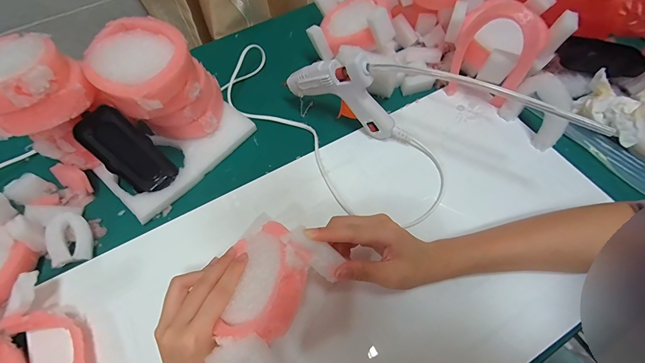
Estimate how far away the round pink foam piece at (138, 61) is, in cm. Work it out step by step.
Endpoints: (82, 67), (195, 67)
Physical span ≈ 12.0 cm
Span in pixels = 195 - 82 = 113 px
Focal length ≈ 320 px
Depth = focal length × physical span / span in pixels = 320 × 12.0 / 113 = 34.0 cm
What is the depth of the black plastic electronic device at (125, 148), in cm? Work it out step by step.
Endpoints: (85, 113), (164, 188)
Physical span ≈ 12.6 cm
Span in pixels = √((164 - 85)² + (188 - 113)²) = 109 px
Depth = focal length × physical span / span in pixels = 320 × 12.6 / 109 = 37.0 cm
